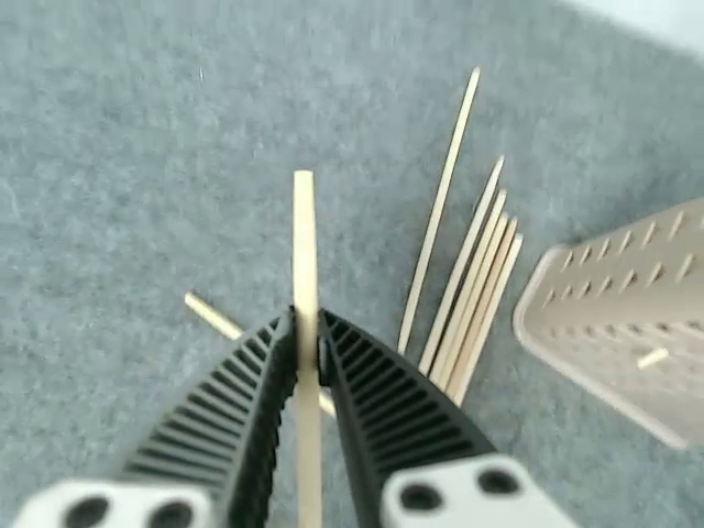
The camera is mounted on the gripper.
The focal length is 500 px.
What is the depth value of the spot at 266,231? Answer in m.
approx. 0.291 m
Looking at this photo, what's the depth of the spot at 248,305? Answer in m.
approx. 0.280 m
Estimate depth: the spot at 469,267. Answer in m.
approx. 0.306 m
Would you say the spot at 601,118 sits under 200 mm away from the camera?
no
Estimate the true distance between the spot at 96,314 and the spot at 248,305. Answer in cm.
approx. 8.0 cm
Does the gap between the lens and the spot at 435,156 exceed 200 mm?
yes
